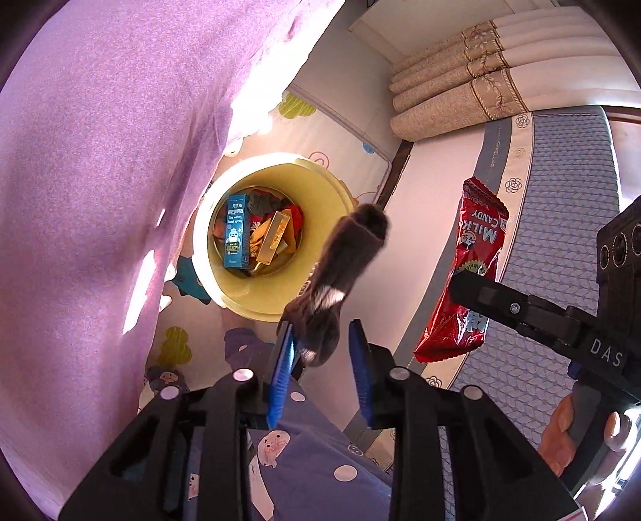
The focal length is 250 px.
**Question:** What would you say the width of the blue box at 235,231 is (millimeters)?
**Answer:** It's about 61 mm across.

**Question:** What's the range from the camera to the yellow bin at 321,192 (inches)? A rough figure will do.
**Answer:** Maybe 19 in.

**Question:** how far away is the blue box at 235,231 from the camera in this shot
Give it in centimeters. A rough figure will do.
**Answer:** The camera is 55 cm from the blue box at 235,231.

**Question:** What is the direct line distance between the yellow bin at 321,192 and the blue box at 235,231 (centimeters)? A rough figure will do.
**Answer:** It's about 22 cm.

